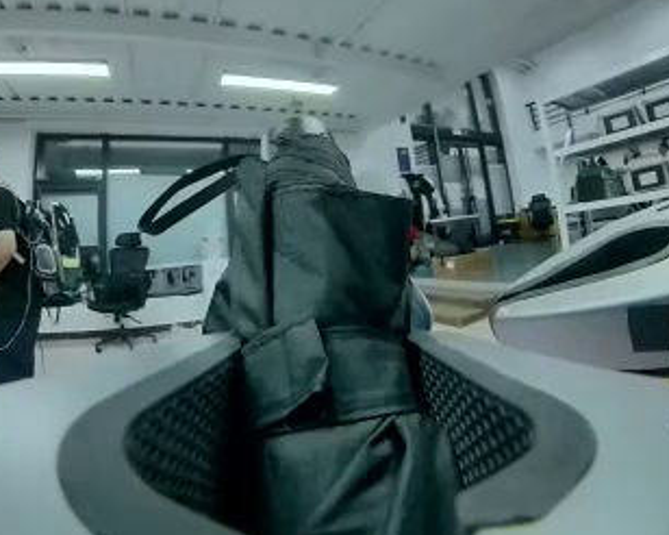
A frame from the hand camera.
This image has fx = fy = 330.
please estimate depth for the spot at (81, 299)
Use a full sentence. Measured from the camera, the spot at (81, 299) is 357.6 centimetres away.
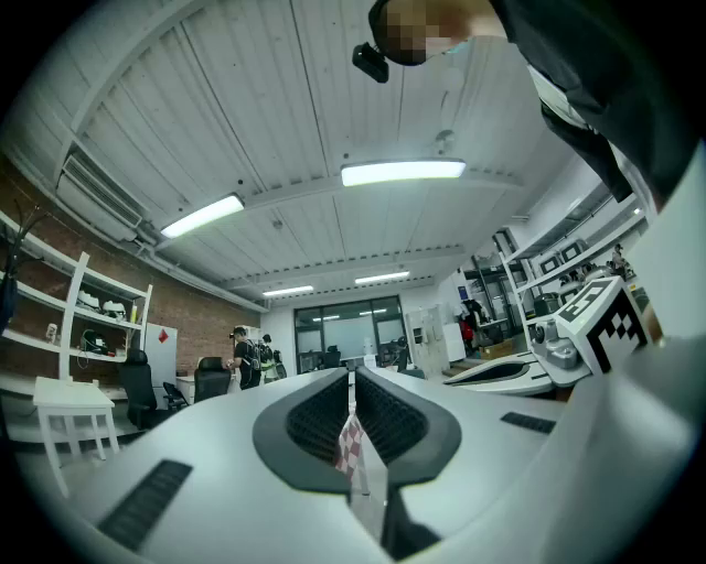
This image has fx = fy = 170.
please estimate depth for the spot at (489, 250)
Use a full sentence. Measured from the camera, the spot at (489, 250) is 596.2 centimetres away.
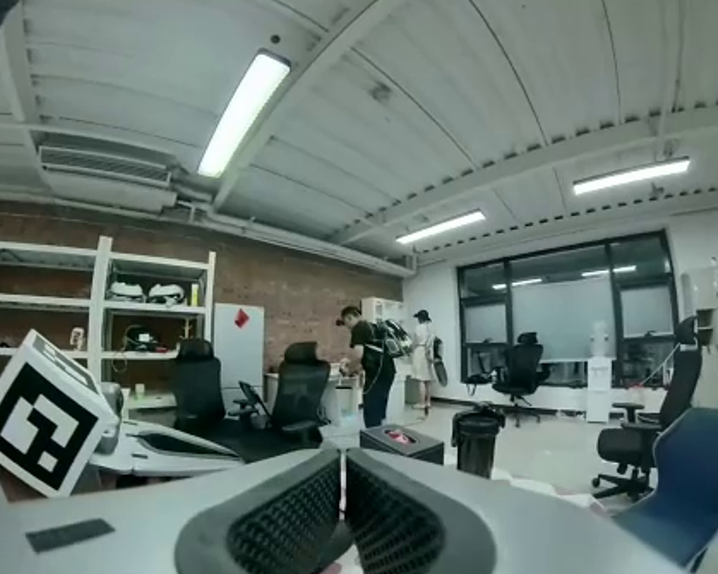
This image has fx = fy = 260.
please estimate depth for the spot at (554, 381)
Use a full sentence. Measured from the camera, the spot at (554, 381) is 343.2 centimetres away.
